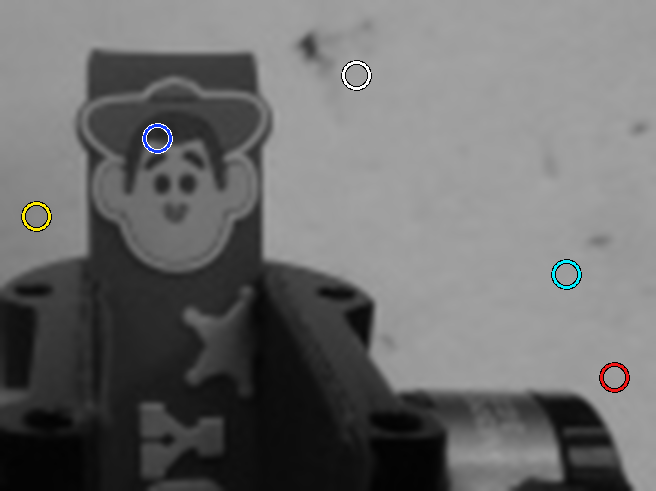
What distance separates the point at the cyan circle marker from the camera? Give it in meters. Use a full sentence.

The range from the camera to the point at the cyan circle marker is 0.164 meters.

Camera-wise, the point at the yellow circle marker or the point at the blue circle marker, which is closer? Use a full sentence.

Out of the point at the yellow circle marker and the point at the blue circle marker, closest to the camera is the point at the blue circle marker.

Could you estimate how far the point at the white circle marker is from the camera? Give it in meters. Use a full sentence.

From where the picture was taken, the point at the white circle marker is about 0.161 meters away.

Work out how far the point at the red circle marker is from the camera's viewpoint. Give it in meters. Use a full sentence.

From the lens, the point at the red circle marker is about 0.161 meters away.

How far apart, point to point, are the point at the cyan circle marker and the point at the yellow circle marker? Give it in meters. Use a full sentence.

Measured in 3D, the distance from the point at the cyan circle marker to the point at the yellow circle marker is 0.077 meters.

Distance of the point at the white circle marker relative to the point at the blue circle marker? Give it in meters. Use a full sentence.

Measured in 3D, the distance from the point at the blue circle marker to the point at the white circle marker is 0.071 meters.

